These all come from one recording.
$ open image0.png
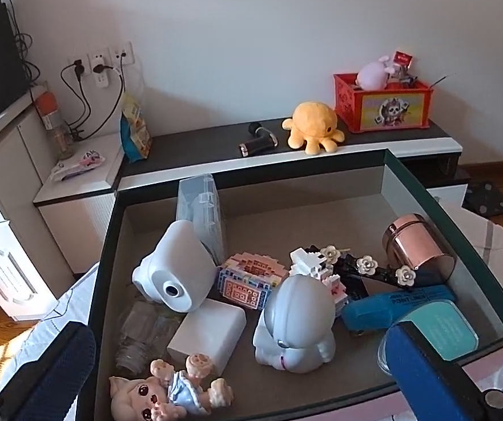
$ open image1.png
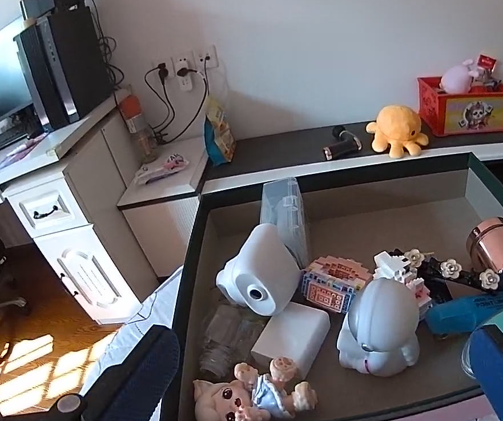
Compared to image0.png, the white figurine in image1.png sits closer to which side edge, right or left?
Right
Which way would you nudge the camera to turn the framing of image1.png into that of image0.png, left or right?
Right
